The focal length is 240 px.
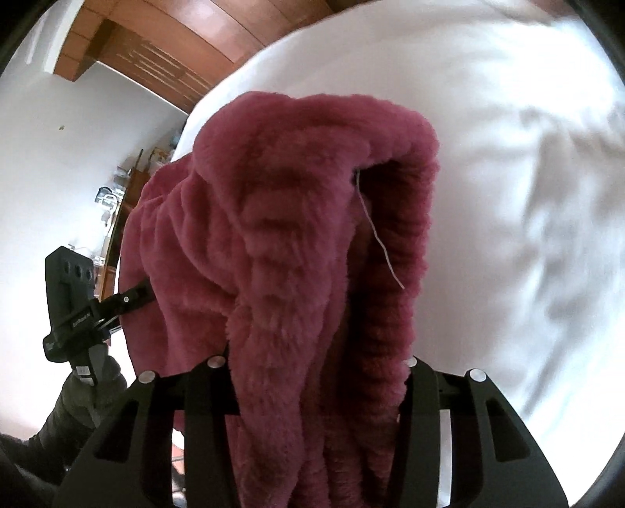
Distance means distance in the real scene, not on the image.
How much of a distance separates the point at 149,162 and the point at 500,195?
9.891ft

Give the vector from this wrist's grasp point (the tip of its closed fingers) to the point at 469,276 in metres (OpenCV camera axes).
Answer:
(0.154, -0.017, 0.066)

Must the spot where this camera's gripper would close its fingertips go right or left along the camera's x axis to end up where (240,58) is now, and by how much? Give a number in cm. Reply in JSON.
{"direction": "left", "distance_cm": 74.5}

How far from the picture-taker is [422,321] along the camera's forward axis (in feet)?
0.706

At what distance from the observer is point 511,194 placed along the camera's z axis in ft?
0.568

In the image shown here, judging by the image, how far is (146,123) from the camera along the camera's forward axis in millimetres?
2384

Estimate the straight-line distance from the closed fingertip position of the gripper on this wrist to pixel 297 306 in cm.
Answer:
7.5

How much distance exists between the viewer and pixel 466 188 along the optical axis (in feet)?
0.681

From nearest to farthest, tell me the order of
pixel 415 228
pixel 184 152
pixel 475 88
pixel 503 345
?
pixel 415 228 < pixel 503 345 < pixel 475 88 < pixel 184 152

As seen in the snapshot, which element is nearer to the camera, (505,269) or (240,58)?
(505,269)

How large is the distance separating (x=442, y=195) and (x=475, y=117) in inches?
4.79

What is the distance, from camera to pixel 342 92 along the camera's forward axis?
0.333m

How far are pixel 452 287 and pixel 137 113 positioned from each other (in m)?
3.833

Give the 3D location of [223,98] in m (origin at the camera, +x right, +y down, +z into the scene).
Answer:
(-0.461, -0.848, 1.029)

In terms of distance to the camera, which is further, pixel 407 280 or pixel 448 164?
pixel 448 164

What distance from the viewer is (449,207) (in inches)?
8.60

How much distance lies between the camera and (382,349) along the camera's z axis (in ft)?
0.240

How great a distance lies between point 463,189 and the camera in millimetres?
210

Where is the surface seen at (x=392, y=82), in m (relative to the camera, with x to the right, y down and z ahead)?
(0.126, -0.264, 0.278)

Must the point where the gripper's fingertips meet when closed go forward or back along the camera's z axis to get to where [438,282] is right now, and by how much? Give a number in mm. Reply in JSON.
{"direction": "forward", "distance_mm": 87}

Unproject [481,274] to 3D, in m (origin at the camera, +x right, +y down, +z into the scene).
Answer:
(0.164, 0.017, 0.187)

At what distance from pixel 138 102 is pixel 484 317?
4017mm

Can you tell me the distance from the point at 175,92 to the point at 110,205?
81.39 inches

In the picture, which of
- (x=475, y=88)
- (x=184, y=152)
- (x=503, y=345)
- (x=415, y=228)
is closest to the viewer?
(x=415, y=228)

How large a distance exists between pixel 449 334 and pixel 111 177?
3.161 m

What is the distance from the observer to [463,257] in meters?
0.204

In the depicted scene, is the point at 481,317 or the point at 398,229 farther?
the point at 481,317
